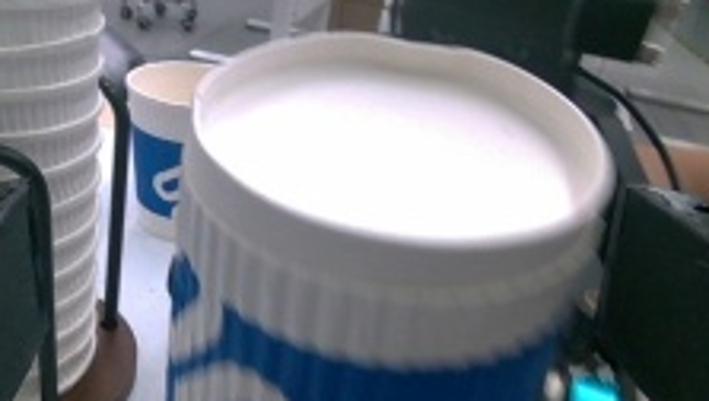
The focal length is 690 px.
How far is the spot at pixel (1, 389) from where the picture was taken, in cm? 8 cm
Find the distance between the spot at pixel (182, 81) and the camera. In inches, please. 16 in
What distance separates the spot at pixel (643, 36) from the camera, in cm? 18 cm
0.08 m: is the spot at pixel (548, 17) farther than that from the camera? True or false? True
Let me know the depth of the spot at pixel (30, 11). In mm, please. 196 mm
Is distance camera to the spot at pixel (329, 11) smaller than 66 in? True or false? False
